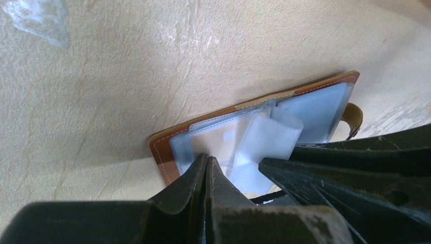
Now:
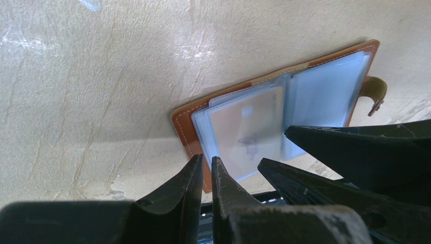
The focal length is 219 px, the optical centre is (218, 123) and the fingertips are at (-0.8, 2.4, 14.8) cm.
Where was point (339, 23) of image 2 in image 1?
[329, 45]
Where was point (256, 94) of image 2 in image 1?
[240, 119]
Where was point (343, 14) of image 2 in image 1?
[334, 37]
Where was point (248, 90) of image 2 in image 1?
[232, 115]
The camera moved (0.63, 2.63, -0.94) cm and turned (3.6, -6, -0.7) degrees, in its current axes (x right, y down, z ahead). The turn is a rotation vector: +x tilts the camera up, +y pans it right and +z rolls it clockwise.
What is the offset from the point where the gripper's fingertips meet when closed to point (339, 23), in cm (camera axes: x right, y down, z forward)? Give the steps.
In image 1: (329, 45)
Lens distortion: small
Corrected for the turn = (329, 45) rotated by (-3.6, 6, 0.7) degrees = (358, 57)
Parallax in y = 57 - 23 = 34 px
Pixels from centre = 57 - 123 = -66 px
Depth = (focal length · move down - pixels from centre · move ahead) / parallax = (219 · 2.63 - (-66) · (-0.94)) / 34 = (575.97 - 62.04) / 34 = 513.93 / 34 = 15.1 cm
Right of the camera = (x - centre x) · depth / focal length = (339 - 218) · 15.1 / 219 = 8.3 cm
Down from the camera = (y - centre y) · depth / focal length = (23 - 123) · 15.1 / 219 = -6.9 cm
Offset = (right, down, depth) - fingertips = (8.3, -6.9, 15.1) - (-0.8, 2.4, 14.8) = (9.1, -9.3, 0.3) cm
Between the fingers? no
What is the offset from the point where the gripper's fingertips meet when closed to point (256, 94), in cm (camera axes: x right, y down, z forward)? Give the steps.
In image 1: (240, 119)
Lens distortion: small
Corrected for the turn = (240, 119) rotated by (-3.6, 6, 0.7) degrees = (263, 133)
Parallax in y = 133 - 94 = 39 px
Pixels from centre = 133 - 123 = 10 px
Depth = (focal length · move down - pixels from centre · move ahead) / parallax = (219 · 2.63 - 10 · (-0.94)) / 39 = (575.97 - (-9.4)) / 39 = 585.37 / 39 = 15.0 cm
Right of the camera = (x - centre x) · depth / focal length = (256 - 218) · 15.0 / 219 = 2.6 cm
Down from the camera = (y - centre y) · depth / focal length = (94 - 123) · 15.0 / 219 = -2.0 cm
Offset = (right, down, depth) - fingertips = (2.6, -2.0, 15.0) - (-0.8, 2.4, 14.8) = (3.4, -4.4, 0.2) cm
Between the fingers? no
